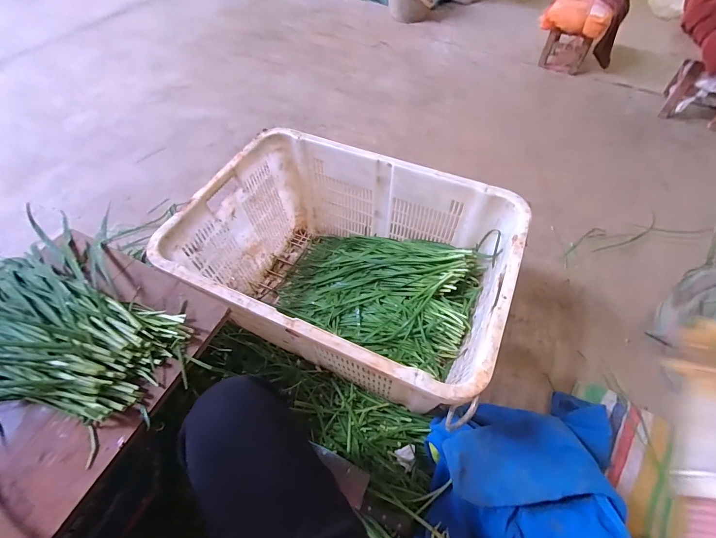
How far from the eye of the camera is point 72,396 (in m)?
0.449

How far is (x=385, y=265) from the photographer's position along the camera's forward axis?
87.8cm

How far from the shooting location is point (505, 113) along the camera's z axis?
1.440m

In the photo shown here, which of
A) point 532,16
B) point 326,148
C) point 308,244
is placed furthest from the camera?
point 532,16

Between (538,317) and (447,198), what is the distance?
461 mm

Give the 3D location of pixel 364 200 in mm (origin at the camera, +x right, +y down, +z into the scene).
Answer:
(17, -192, 924)

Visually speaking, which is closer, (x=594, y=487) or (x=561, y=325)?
(x=594, y=487)

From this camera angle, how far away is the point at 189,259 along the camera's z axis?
0.754 metres

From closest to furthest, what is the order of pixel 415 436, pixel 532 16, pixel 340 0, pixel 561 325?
pixel 415 436 → pixel 561 325 → pixel 532 16 → pixel 340 0

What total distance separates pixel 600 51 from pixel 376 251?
1600 mm

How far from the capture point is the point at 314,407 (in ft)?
2.506

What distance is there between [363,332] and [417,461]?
0.301 metres

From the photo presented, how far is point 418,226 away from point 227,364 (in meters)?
0.619

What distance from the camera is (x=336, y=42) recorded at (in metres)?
1.830

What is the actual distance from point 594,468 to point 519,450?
0.403 feet

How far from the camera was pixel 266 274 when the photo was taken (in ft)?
3.417

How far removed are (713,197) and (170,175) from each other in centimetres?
203.8

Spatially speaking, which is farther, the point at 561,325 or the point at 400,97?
the point at 400,97

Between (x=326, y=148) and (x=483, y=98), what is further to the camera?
(x=483, y=98)

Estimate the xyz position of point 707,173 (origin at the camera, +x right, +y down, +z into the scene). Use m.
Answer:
(1.312, -0.360, 1.233)

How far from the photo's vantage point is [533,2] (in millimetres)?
2037

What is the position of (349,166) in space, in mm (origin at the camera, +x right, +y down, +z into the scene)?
(-23, -260, 836)

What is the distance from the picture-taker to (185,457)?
395 millimetres
